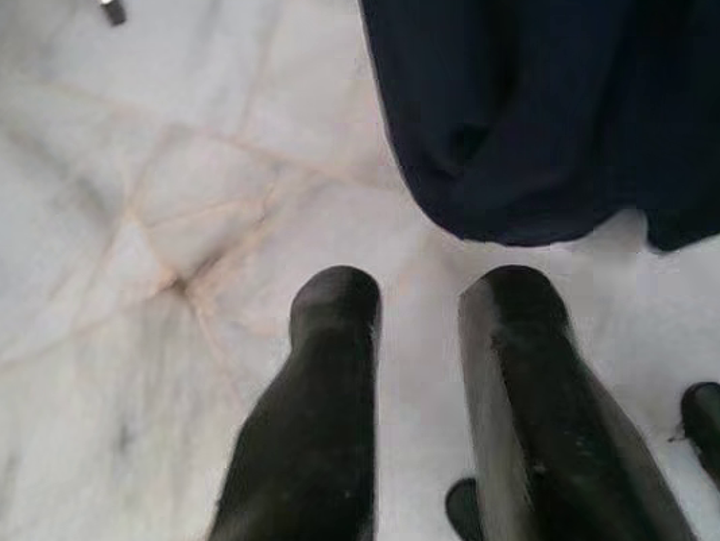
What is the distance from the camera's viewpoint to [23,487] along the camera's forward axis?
72.0cm

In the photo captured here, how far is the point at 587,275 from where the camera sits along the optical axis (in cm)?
67.9

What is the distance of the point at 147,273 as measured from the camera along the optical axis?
0.759 metres

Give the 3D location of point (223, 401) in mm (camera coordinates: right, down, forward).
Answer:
(-177, 172, 710)

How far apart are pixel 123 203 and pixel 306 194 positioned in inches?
10.66

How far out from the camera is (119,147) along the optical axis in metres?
0.816

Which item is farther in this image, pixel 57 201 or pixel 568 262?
pixel 57 201

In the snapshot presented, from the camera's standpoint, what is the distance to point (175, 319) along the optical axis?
0.740 meters

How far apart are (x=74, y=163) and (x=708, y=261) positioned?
0.895m

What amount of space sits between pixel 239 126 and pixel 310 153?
11.8cm

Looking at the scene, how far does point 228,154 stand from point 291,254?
0.592ft

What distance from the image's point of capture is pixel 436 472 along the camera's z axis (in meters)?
0.653

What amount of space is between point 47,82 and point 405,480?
80.3cm

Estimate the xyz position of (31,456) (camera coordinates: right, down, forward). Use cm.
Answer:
(-43.7, 24.8, 72.7)

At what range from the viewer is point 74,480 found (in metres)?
0.713

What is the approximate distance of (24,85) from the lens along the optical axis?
86.7 centimetres

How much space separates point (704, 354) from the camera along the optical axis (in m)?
0.640

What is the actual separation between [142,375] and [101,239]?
207 millimetres

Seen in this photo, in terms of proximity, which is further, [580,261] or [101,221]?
[101,221]

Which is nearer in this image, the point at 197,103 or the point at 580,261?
the point at 580,261

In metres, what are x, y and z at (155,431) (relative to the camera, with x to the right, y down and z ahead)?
(-0.267, 0.211, 0.713)
